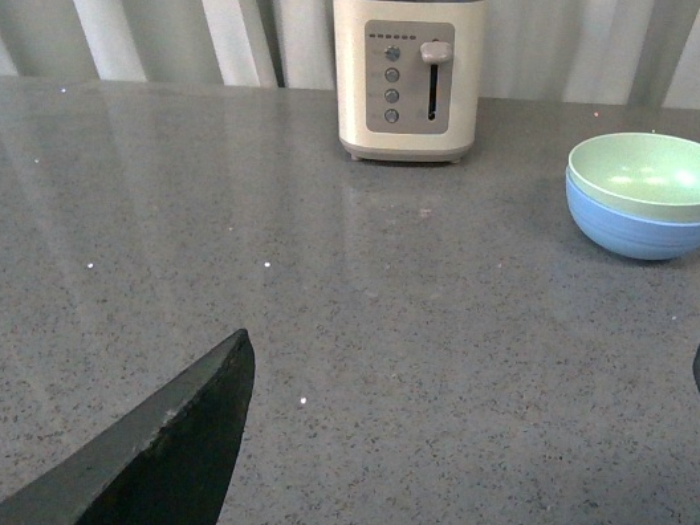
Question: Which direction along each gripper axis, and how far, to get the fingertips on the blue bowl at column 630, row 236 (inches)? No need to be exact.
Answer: right 6 in; down 5 in; forward 11 in

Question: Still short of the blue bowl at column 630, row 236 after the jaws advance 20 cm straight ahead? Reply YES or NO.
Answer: YES

